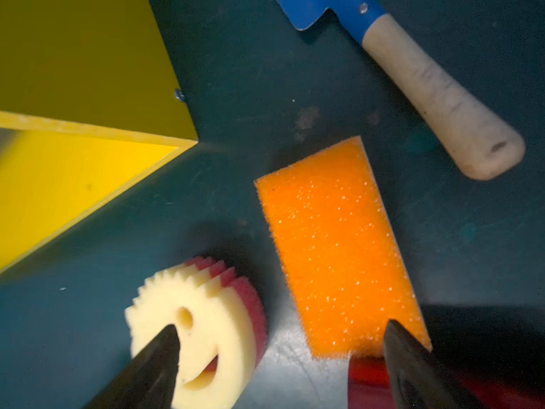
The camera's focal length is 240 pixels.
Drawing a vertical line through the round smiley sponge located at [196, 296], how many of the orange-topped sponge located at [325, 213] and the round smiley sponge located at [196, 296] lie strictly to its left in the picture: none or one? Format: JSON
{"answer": "none"}

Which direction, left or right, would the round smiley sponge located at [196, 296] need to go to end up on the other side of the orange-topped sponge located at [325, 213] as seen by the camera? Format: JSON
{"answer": "right"}

